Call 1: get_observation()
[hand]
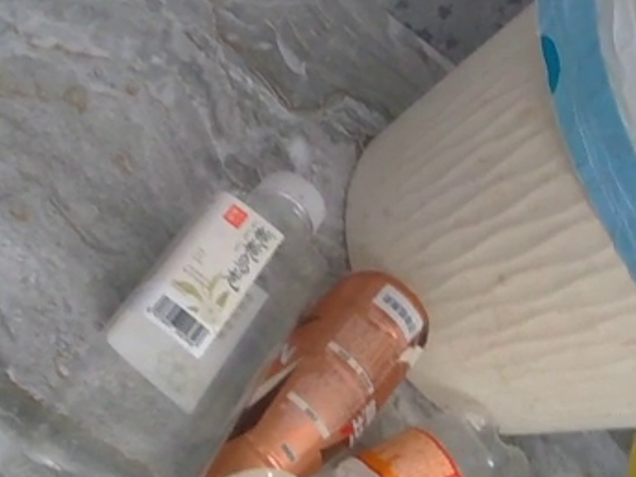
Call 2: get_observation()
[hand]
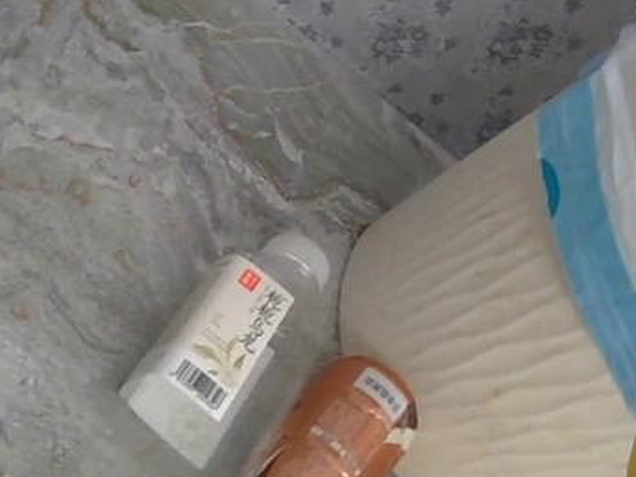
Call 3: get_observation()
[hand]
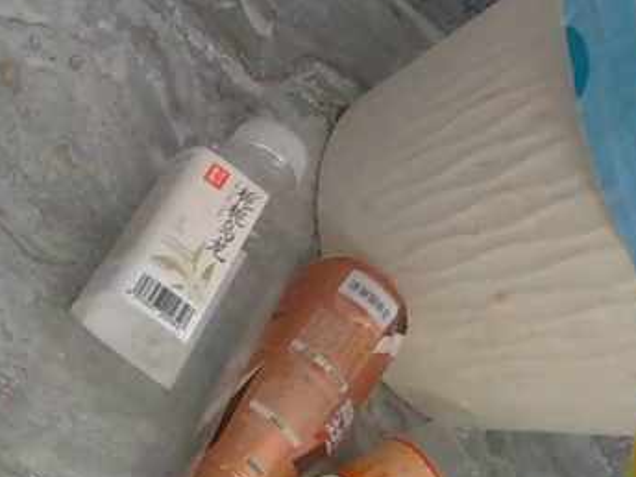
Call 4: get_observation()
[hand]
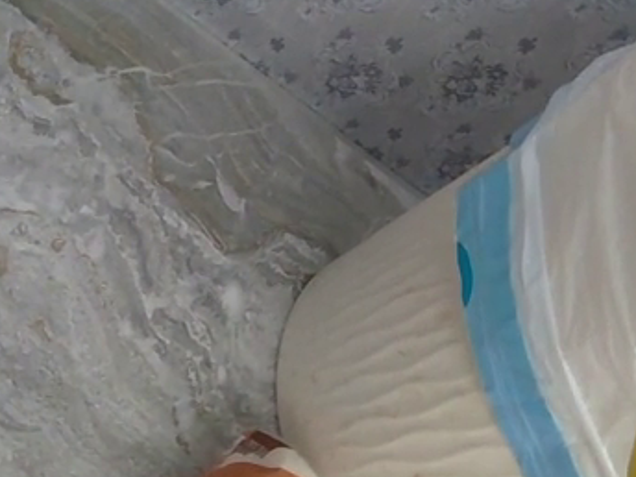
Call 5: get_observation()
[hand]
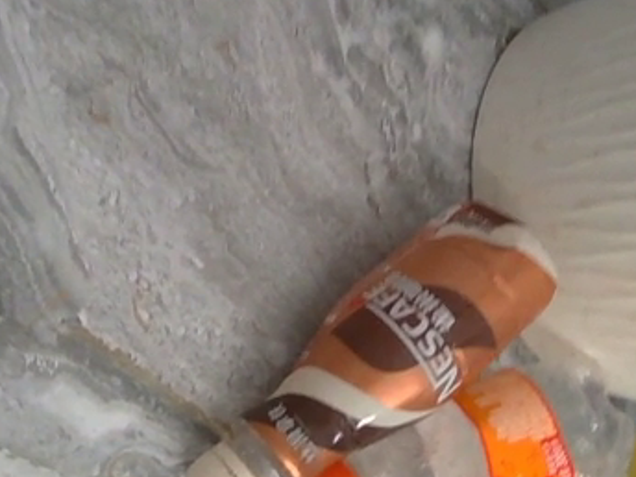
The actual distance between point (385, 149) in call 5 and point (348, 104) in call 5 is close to 0.028 m.
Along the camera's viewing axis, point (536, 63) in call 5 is 0.358 m out.
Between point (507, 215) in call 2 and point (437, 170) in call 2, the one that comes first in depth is point (507, 215) in call 2.
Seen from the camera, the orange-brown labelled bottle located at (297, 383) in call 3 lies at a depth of 0.303 m.
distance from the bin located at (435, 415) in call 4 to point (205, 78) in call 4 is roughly 0.280 m
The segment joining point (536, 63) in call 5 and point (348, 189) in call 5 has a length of 0.117 m.
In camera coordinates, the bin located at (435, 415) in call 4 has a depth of 0.327 m.
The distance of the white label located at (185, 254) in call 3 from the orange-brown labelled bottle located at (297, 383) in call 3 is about 0.070 m.
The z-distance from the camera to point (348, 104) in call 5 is 0.330 m.
